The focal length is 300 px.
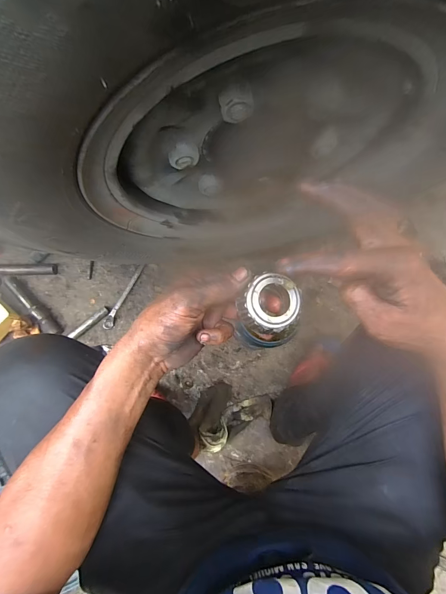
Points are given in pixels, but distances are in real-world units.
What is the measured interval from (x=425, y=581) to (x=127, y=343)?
0.457 meters

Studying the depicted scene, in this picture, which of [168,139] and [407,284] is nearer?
[407,284]

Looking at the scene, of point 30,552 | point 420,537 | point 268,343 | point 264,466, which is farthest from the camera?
point 264,466

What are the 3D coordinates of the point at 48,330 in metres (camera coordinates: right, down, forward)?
(-0.414, 0.081, 0.712)

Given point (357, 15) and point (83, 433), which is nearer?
point (357, 15)

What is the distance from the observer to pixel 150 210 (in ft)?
1.499

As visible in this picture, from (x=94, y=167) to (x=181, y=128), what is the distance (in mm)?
103

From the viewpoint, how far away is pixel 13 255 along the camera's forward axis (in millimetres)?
763

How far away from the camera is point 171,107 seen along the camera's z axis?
27.7 cm

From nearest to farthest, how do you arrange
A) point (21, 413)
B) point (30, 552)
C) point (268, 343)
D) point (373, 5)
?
1. point (373, 5)
2. point (30, 552)
3. point (21, 413)
4. point (268, 343)

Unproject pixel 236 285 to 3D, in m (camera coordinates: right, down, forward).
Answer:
(0.012, -0.010, 0.264)

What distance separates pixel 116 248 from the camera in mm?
480

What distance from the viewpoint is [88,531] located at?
254 mm

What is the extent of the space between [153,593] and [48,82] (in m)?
0.467

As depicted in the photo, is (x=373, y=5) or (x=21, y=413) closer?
(x=373, y=5)

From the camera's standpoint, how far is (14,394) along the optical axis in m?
0.276

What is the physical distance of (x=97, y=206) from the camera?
0.371 m

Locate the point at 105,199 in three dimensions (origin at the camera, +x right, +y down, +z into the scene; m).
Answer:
(-0.142, -0.117, 0.371)

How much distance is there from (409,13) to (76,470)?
41.1 cm

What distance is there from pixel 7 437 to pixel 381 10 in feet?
1.457

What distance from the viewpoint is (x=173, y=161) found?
1.201 ft

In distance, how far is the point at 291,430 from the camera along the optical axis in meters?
0.610

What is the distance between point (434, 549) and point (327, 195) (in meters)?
0.403
